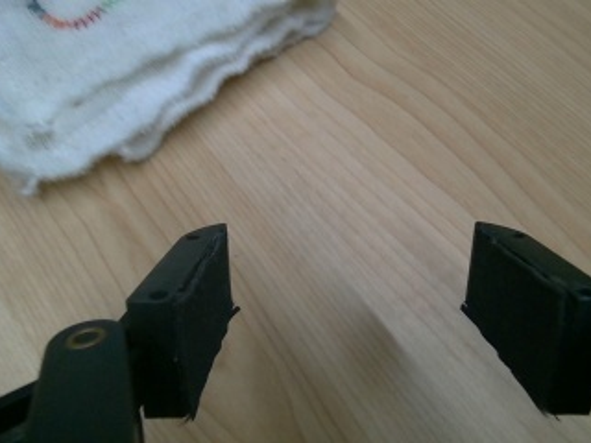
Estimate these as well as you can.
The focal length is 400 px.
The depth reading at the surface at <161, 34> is 0.143 m.
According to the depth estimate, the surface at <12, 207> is 0.127 m from the camera.
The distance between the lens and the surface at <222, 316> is 0.091 m.
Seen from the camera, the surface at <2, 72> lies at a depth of 0.133 m.
